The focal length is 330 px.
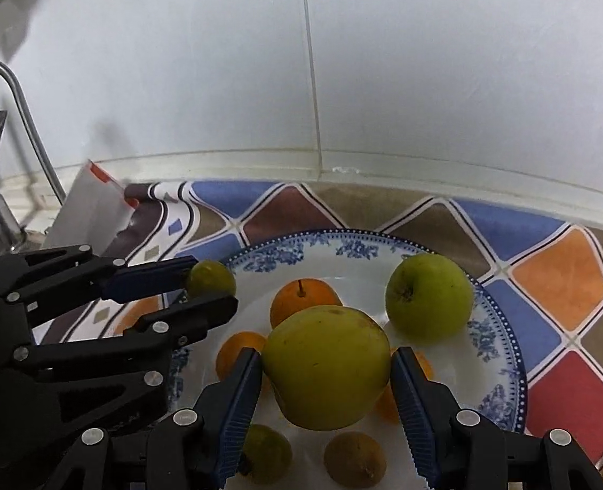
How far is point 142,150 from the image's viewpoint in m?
0.306

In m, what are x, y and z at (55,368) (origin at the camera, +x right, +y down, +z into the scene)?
(-0.090, 0.042, 0.088)

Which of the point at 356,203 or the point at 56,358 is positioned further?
the point at 356,203

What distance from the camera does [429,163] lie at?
0.223 m

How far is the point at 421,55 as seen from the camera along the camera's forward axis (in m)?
0.177

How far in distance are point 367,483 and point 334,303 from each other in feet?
0.305

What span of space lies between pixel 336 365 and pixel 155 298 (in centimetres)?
18.4

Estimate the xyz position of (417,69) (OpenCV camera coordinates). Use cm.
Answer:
(7.3, -11.6, 18.4)

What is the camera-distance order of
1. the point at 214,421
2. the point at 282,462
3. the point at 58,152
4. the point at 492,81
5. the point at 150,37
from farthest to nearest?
the point at 58,152 > the point at 150,37 > the point at 492,81 > the point at 282,462 > the point at 214,421

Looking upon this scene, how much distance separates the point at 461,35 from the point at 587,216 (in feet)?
0.534

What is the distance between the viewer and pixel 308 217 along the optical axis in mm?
250

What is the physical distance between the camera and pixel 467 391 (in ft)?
0.469

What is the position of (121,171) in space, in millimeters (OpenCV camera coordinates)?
(-203, -85, 326)

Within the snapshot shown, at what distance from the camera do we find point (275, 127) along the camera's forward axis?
0.248 meters

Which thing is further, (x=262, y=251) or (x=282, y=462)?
(x=262, y=251)

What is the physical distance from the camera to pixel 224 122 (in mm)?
259

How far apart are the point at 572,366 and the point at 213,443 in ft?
0.670

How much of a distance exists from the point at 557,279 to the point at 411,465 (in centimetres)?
17.1

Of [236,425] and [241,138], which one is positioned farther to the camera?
[241,138]

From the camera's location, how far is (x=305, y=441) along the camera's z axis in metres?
0.141

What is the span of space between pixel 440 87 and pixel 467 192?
0.256ft

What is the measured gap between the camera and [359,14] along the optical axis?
17.1 centimetres

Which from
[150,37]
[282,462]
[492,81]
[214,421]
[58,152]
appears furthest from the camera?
[58,152]
